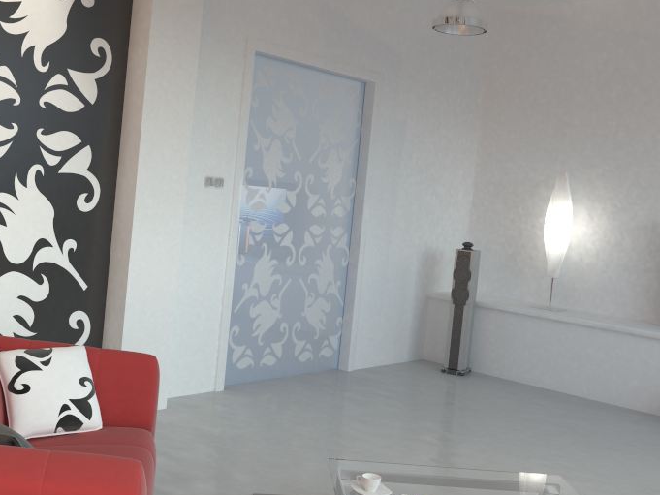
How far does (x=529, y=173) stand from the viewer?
826cm

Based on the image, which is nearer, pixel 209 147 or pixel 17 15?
pixel 17 15

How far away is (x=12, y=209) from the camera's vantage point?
485 cm

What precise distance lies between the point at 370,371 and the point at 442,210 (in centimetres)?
178

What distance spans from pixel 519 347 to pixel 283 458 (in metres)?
3.42

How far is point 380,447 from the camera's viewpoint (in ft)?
17.2

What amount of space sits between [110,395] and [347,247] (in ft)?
12.3

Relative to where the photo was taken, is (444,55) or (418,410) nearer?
(418,410)

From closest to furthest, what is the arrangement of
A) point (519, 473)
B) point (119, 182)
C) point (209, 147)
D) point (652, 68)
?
point (519, 473), point (119, 182), point (209, 147), point (652, 68)

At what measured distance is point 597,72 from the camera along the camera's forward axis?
783 cm

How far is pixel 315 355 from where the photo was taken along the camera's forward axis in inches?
283

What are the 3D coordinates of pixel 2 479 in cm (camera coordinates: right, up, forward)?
(-88, -62, 231)

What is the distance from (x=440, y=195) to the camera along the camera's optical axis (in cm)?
821

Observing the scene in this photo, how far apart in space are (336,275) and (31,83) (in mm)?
3233

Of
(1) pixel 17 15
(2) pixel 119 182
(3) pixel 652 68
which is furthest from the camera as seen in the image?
(3) pixel 652 68

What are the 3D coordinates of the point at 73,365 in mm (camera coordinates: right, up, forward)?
(-1113, -511, 3730)

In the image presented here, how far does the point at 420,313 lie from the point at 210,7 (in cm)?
368

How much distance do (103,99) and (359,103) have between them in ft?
8.65

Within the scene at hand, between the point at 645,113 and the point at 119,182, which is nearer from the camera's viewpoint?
the point at 119,182

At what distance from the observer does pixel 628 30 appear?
765 cm

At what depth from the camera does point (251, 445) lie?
16.5 feet

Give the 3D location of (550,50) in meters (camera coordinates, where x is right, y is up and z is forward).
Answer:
(2.10, 1.87, 8.12)

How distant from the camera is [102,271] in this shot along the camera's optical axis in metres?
5.37
